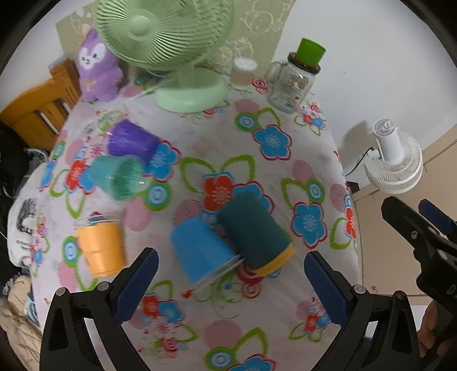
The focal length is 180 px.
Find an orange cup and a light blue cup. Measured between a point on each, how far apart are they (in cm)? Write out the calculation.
Orange cup: pixel (99, 233), depth ≈ 17.4 cm
Light blue cup: pixel (205, 258), depth ≈ 19.2 cm
Gap in the image plane ≈ 14.0 cm
Depth gap = 19.2 - 17.4 = 1.8 cm
Distance = sqrt(gap in the image plane^2 + depth gap^2) = sqrt(14.0^2 + 1.8^2) = 14.1 cm
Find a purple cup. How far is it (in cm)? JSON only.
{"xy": [127, 138], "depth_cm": 22.3}
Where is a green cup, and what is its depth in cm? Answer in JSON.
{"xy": [124, 184], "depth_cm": 24.8}
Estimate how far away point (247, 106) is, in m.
0.35
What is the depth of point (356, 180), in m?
1.09
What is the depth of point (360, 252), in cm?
108.9
